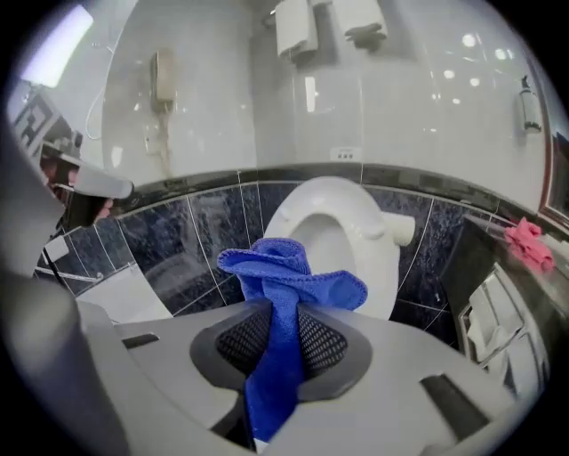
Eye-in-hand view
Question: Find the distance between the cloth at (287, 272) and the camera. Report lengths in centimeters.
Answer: around 9.4 centimeters

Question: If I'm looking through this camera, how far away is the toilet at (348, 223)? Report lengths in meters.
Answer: around 0.229 meters

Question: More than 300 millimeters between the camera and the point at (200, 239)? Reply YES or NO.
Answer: YES

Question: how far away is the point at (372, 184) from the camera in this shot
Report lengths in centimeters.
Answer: around 35.7 centimeters

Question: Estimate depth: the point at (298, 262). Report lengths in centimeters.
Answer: around 9.6 centimeters

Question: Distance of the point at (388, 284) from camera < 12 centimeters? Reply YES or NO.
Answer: NO

